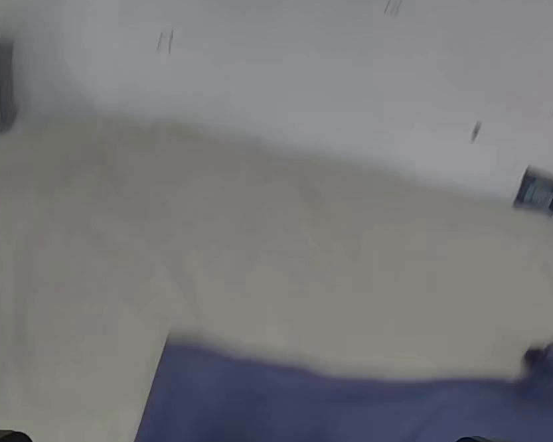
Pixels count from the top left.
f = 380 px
Input: Estimate how far from the lens the spot at x=342, y=310 is.
[a] 47.1 cm
[b] 124.7 cm
[c] 76.6 cm
[d] 203.0 cm
Output: [a] 47.1 cm
Input: Which is nearer in depth, the spot at x=424, y=245 or the spot at x=377, y=22?
[a] the spot at x=377, y=22
[b] the spot at x=424, y=245
Output: [b] the spot at x=424, y=245
Input: Depth estimate for the spot at x=409, y=220, please.
[a] 18.3 cm
[b] 48.1 cm
[c] 29.7 cm
[d] 77.8 cm
Output: [d] 77.8 cm
Input: What's the distance between the spot at x=409, y=220 and the spot at x=294, y=111?
[a] 167.4 cm
[b] 92.6 cm
[c] 51.2 cm
[d] 28.3 cm
Output: [c] 51.2 cm
Input: camera distance: the spot at x=135, y=384 less than the spot at x=294, y=111?
[a] Yes
[b] No
Output: [a] Yes
Input: does the camera sit more than 200 cm from the spot at x=368, y=59
[a] No
[b] Yes
Output: [a] No
